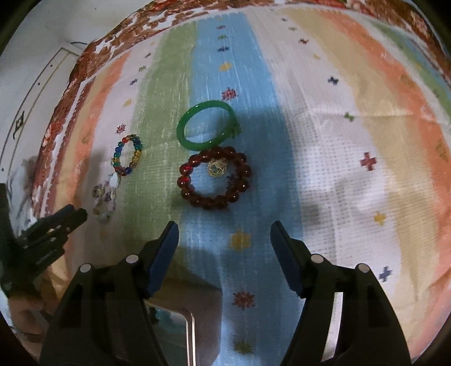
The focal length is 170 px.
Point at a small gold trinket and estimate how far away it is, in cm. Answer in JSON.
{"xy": [215, 168], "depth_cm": 18.1}
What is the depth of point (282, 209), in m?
0.152
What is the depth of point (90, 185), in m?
0.237
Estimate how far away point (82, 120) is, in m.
0.326
